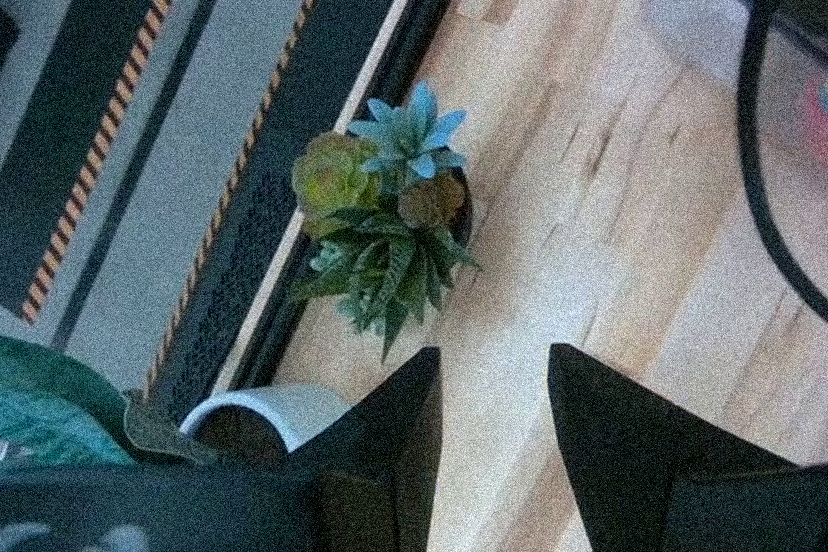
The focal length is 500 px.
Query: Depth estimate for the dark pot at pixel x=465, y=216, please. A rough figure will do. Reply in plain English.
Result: The dark pot at pixel x=465, y=216 is at a depth of 27 cm.
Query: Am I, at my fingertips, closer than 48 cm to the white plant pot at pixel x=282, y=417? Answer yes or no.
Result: yes
